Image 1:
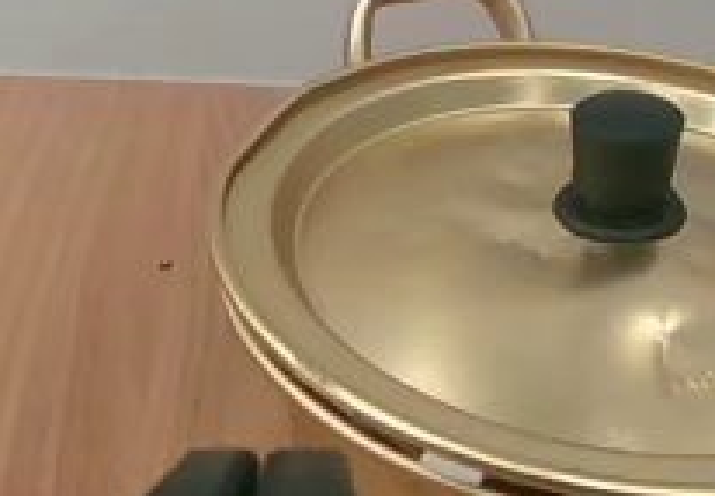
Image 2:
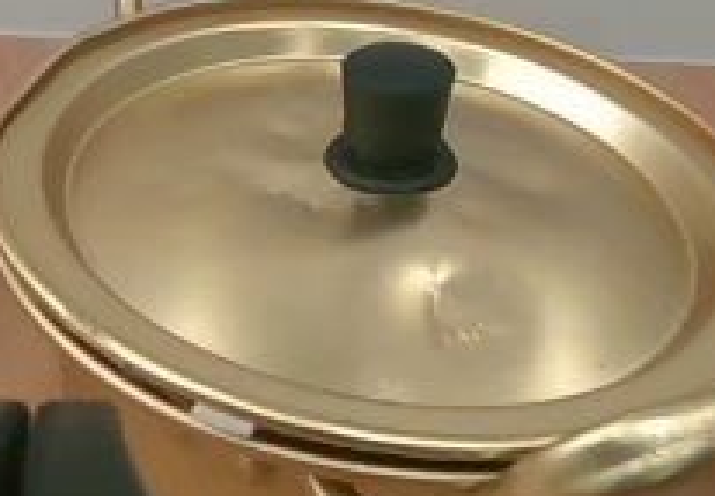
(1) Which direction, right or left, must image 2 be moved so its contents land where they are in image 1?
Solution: right
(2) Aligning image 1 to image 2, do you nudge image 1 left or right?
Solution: left
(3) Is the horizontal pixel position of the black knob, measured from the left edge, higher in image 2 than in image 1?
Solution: no
